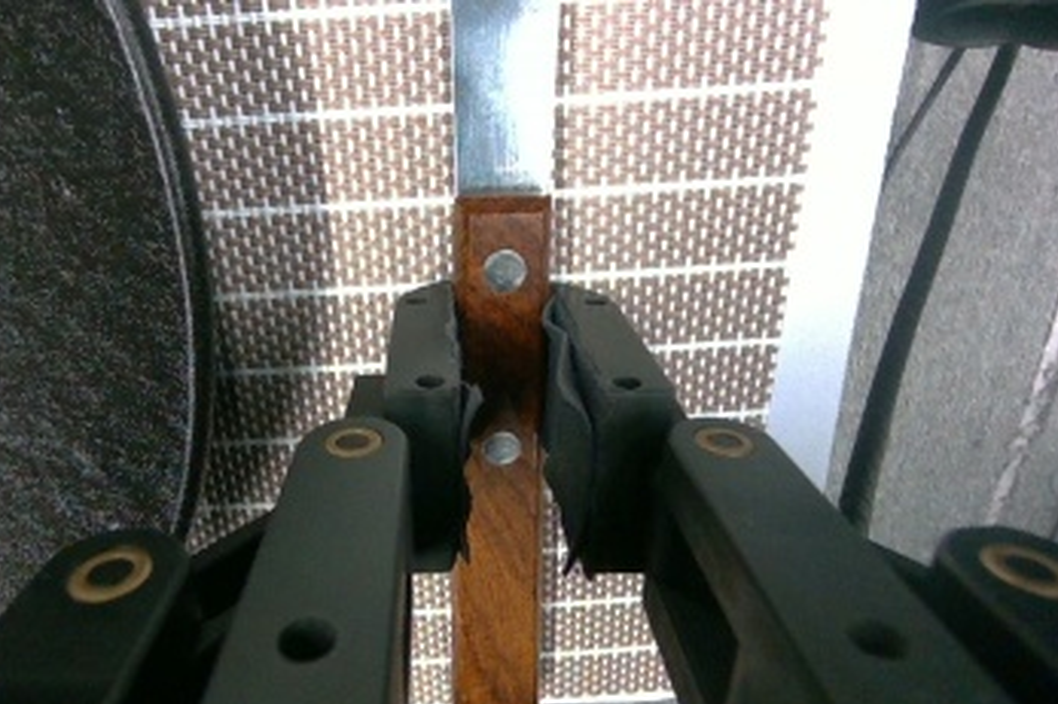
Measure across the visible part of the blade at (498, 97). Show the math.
Actual span ≈ 1.3 cm
Edges: (455, 97), (553, 97)
Span in the image = 553 - 455 = 98 px
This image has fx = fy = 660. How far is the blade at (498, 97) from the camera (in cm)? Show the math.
Depth = focal length · actual span / span in the image = 660 · 1.3 / 98 = 8.8 cm
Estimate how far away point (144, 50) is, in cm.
7.0
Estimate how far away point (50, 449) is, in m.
0.097
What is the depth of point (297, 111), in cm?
9.3
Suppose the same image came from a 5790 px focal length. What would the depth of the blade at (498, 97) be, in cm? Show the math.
Depth = focal length · actual span / span in the image = 5790 · 1.3 / 98 = 76.8 cm
